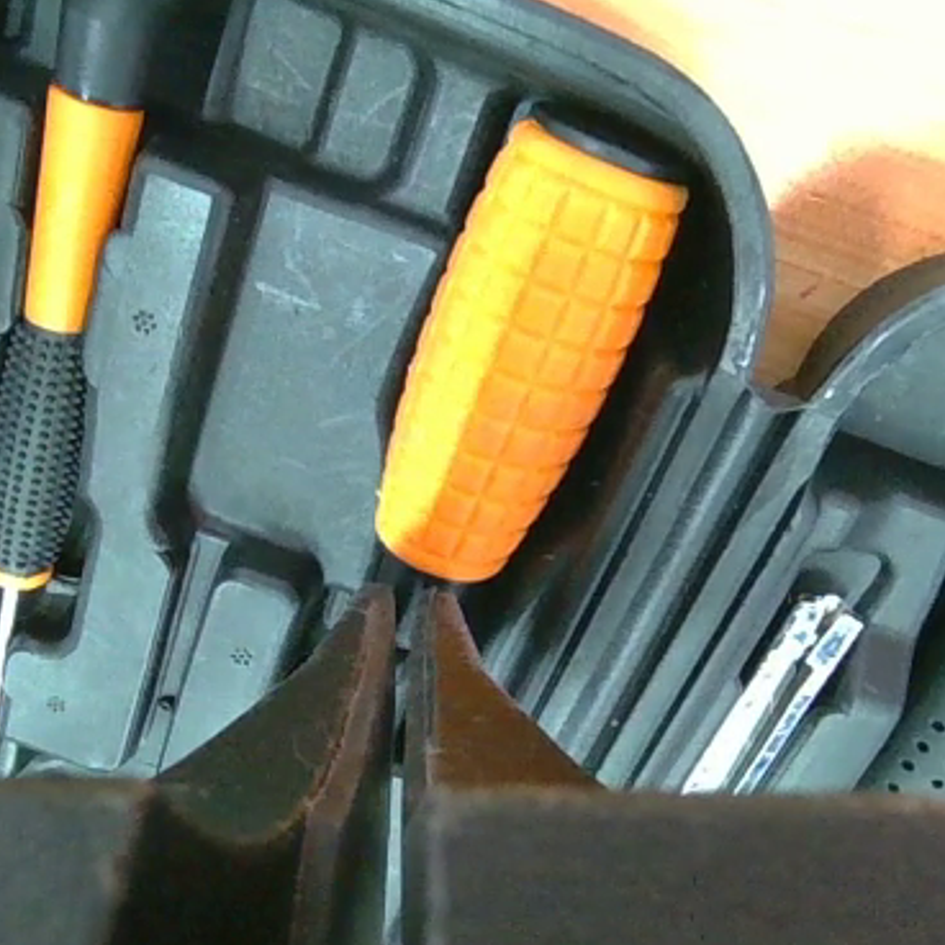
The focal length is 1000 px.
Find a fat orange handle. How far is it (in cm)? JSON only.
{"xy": [530, 353], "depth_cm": 12.1}
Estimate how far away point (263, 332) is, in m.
0.140
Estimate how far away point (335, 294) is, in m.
0.137
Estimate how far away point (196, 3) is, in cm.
12.9
